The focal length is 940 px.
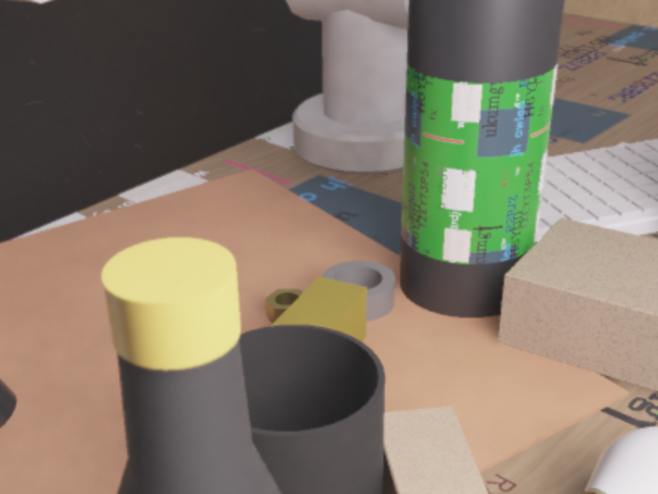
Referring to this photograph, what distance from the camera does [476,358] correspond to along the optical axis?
0.58m

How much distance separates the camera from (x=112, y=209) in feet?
2.55

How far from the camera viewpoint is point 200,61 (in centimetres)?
130.6

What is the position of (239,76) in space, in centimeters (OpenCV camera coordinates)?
(-12.9, -24.2, 137.1)

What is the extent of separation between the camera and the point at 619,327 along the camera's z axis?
1.775ft

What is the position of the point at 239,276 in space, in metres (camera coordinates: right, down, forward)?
(-0.064, 0.021, 0.669)

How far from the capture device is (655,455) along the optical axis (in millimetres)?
418

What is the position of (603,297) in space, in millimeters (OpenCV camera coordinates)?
(154, 29, 542)

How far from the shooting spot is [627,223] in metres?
0.71

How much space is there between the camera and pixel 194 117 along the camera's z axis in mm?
1327

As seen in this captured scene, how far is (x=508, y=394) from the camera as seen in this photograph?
544 mm

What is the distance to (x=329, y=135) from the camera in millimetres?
823
